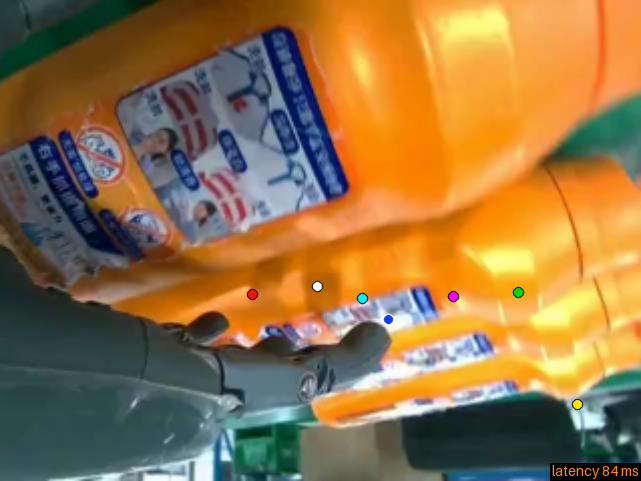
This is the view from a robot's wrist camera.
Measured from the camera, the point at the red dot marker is 21.0 centimeters away.
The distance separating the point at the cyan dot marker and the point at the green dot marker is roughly 6.8 centimeters.
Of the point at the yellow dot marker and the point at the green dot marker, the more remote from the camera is the point at the yellow dot marker.
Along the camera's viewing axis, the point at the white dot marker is 20.9 centimeters out.
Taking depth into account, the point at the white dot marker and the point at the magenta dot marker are 6.3 centimeters apart.
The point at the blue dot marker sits 21.6 centimeters from the camera.
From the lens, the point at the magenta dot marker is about 20.7 centimeters away.
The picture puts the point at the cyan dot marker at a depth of 20.9 centimeters.
